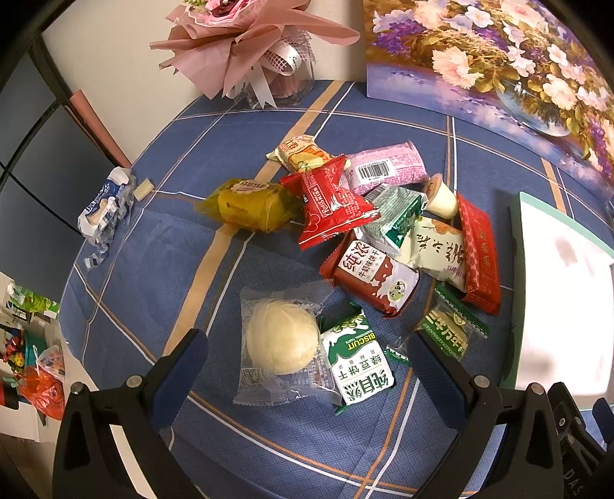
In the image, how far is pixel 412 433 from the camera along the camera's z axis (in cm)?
14.4

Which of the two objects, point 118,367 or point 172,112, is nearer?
point 118,367

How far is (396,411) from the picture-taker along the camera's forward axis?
0.156m

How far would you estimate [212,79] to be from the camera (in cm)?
26.0

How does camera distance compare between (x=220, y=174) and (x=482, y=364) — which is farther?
(x=220, y=174)

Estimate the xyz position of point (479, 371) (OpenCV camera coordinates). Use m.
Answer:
(0.155, 0.097, 0.152)

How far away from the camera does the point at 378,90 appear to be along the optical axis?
12.70 inches

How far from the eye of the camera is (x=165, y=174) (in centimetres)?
35.5

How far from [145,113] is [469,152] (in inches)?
42.70

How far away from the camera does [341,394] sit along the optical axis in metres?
0.153

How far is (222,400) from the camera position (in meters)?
0.185

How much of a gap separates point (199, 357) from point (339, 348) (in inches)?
4.18

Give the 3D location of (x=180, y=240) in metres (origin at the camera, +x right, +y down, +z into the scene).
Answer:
(-0.163, -0.030, 0.274)

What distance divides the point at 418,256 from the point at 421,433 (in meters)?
0.158

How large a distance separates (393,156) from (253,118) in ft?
0.949

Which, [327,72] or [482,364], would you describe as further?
[327,72]

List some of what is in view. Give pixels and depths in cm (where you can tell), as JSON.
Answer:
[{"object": "blue checked tablecloth", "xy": [268, 441], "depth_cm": 16.2}, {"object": "red twisted packet", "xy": [332, 204], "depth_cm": 19.2}, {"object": "barcode", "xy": [387, 165], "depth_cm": 22.5}, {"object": "pink bouquet", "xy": [245, 42]}, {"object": "red milk-biscuit pack", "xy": [370, 278], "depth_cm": 18.6}, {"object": "green biscuit packet", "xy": [360, 363], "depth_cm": 15.9}]

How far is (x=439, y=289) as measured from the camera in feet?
0.629
